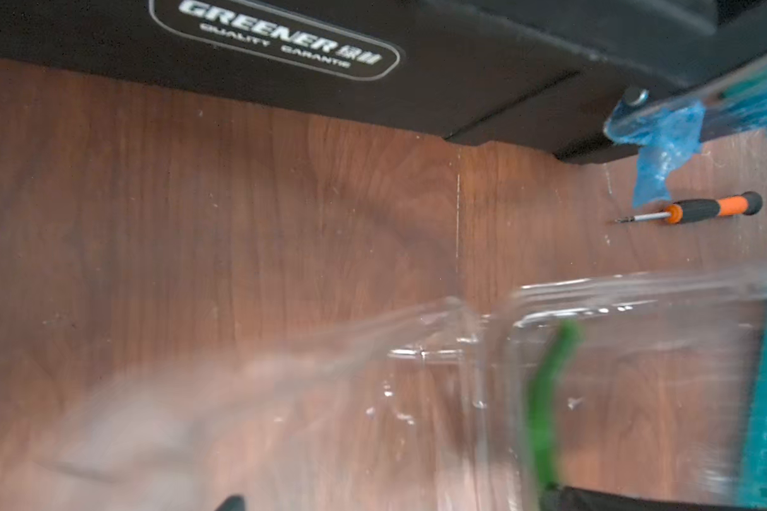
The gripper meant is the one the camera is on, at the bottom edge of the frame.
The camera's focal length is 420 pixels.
How far from the camera would you say the small orange-handled screwdriver is?
Answer:
262 millimetres
Which side of the fingers is the small orange-handled screwdriver on, and how far over?
Answer:
172 millimetres right
